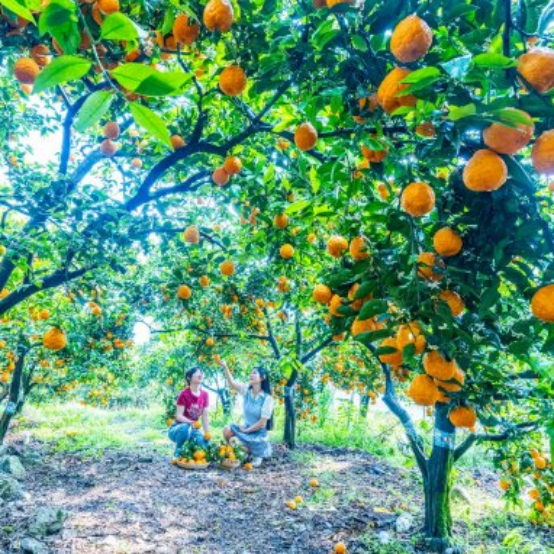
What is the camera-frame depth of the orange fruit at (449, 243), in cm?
133.8
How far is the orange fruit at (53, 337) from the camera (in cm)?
263.7
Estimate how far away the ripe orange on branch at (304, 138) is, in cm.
186.5
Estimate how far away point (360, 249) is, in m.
1.631
